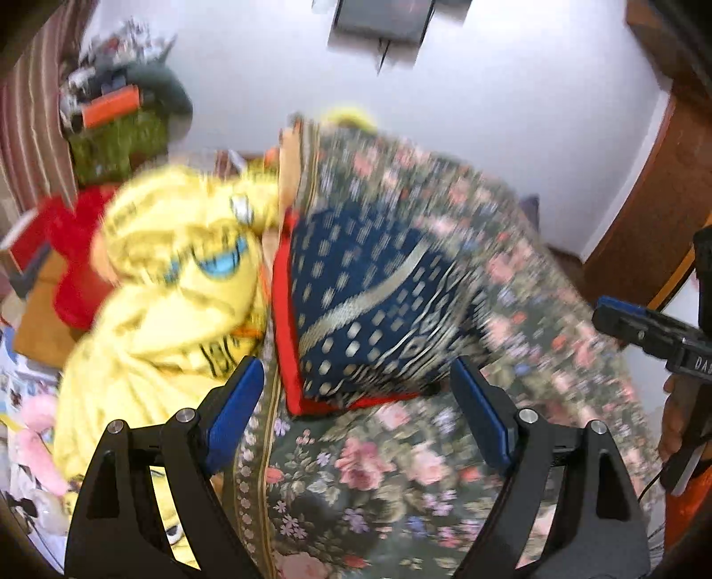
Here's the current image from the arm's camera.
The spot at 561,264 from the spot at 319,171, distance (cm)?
215.0 centimeters.
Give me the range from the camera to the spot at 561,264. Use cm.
174.7 centimeters.
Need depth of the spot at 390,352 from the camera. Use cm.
22.9 centimeters.
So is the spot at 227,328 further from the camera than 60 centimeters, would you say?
No.
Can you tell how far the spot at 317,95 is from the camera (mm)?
1078 millimeters.
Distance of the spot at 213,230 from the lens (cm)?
30.4 centimeters.
